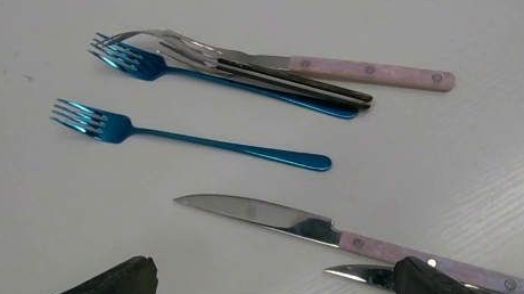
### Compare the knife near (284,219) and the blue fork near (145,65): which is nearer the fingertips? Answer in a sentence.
Looking at the knife near (284,219) and the blue fork near (145,65), the one closer to the robot's fingers is the knife.

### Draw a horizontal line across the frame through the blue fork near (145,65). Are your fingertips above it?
No.

